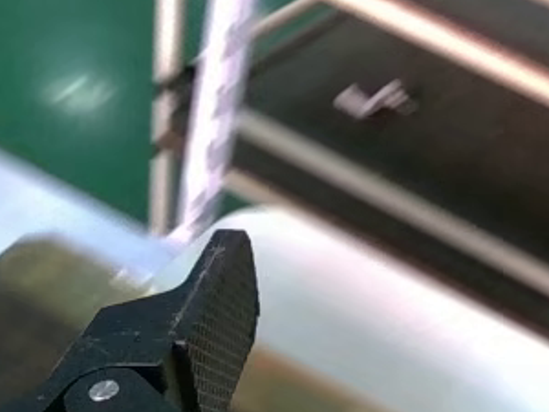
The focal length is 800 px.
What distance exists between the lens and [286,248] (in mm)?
579

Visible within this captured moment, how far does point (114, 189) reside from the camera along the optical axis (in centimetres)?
158.9

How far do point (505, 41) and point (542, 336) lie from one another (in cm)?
45.1

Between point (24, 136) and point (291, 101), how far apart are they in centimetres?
52.4

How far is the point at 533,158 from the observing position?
4.583 ft

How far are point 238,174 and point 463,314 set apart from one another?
74.6 centimetres

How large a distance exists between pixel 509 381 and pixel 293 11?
1.099m

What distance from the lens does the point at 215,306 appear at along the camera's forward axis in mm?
137

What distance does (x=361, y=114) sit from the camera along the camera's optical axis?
4.475 feet

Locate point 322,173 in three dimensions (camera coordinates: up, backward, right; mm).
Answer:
(51, -1249, 79)

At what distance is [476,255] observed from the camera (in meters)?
1.178

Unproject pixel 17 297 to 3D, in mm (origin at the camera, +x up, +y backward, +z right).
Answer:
(-48, -460, -130)

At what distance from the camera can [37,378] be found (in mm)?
428

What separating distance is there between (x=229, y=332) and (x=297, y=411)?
293mm

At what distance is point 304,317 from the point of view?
0.542m

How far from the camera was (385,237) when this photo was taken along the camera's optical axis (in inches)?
47.35

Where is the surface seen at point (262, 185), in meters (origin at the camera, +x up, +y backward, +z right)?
(0.031, -1.268, -0.012)

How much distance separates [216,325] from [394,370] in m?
0.406
